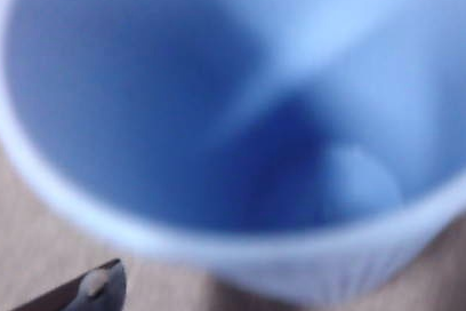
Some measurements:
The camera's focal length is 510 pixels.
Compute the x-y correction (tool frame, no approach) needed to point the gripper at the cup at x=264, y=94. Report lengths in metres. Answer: Centering the claw on the cup at x=264, y=94 means moving it 0.011 m left and 0.041 m up.
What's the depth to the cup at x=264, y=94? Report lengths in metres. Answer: Looking through the camera, the cup at x=264, y=94 is about 0.145 m away.
